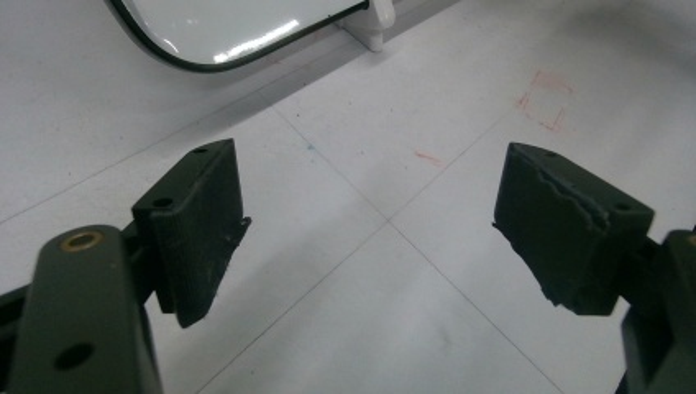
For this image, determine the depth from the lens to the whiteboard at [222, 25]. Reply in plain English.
It's about 5.7 inches away.
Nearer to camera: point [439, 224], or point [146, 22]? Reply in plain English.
Pretty sure it's point [146, 22].
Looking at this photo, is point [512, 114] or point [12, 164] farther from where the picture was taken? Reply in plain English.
I'd go with point [512, 114].
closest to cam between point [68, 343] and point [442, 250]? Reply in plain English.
Point [68, 343] sits closer.
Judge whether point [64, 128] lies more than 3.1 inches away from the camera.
Yes.
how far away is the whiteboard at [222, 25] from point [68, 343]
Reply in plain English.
5.2 inches
